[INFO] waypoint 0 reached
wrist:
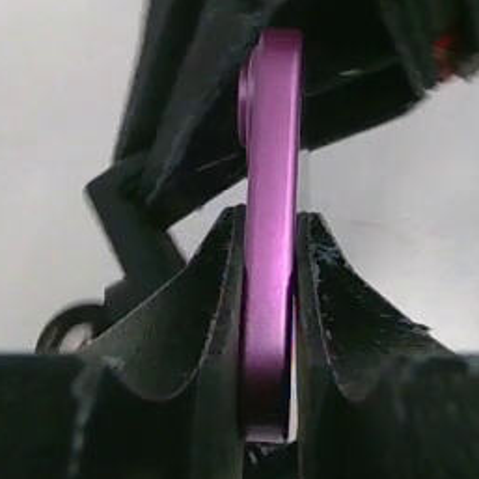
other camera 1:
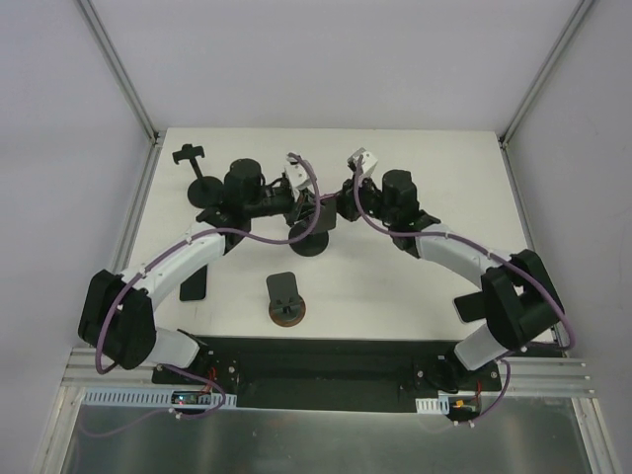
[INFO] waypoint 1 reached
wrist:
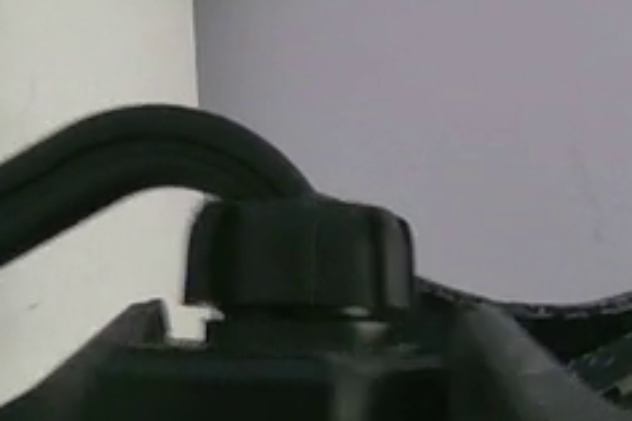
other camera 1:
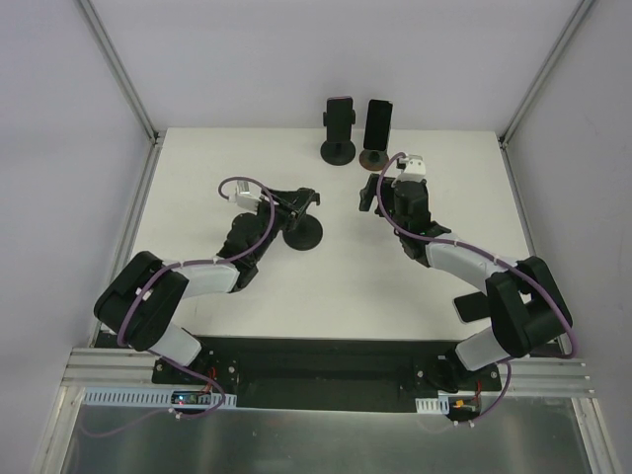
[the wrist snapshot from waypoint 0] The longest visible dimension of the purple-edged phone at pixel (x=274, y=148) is 6.6 centimetres.
